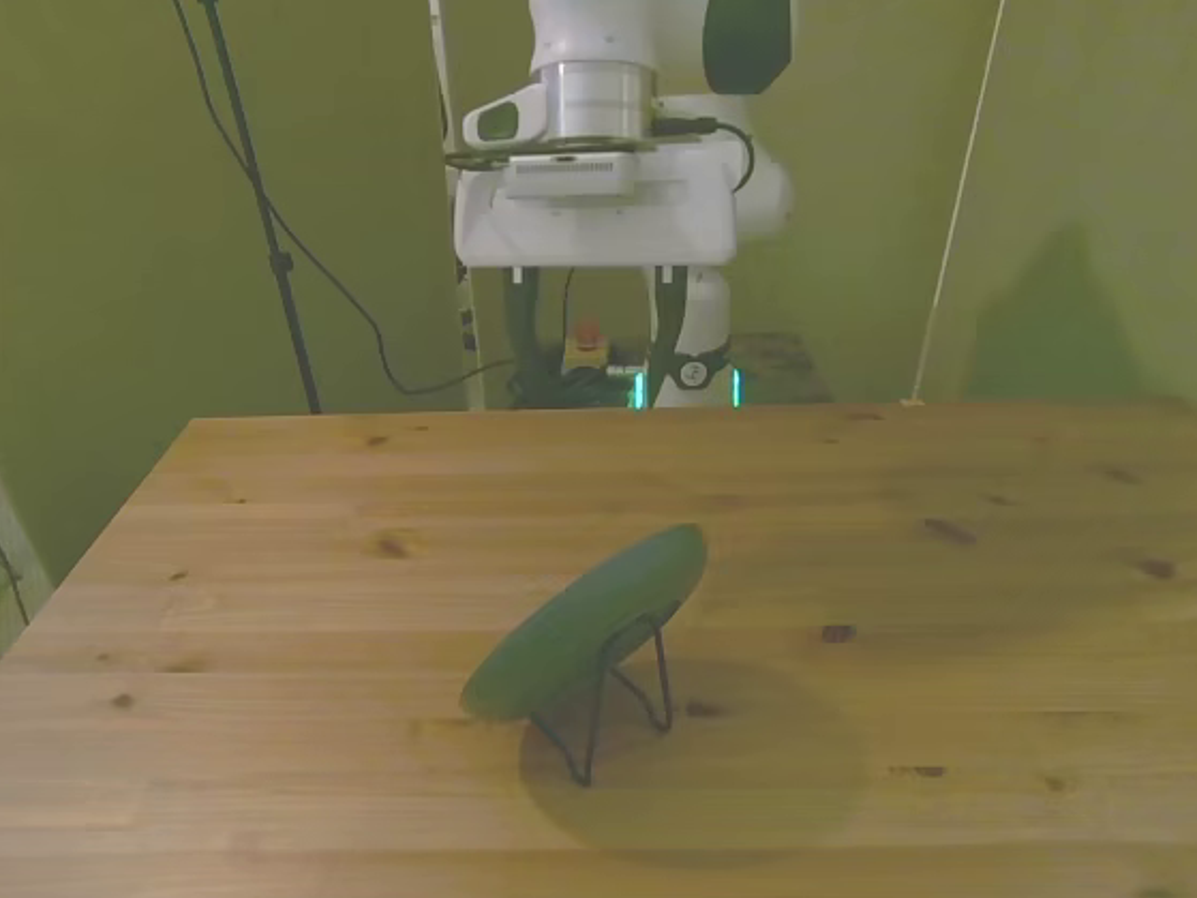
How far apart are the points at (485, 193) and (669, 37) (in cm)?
17.1
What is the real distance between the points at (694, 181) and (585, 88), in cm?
9.0
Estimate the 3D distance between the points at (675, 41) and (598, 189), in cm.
12.8
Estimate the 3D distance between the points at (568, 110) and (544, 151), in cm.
4.0
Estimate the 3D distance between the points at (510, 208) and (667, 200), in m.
0.11
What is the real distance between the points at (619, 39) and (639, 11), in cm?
2.5
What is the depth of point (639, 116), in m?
0.54
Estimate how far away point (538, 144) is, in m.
0.57
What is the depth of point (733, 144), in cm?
54.4
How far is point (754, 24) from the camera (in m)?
0.57
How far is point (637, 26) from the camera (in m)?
0.53
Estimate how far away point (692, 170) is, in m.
0.54
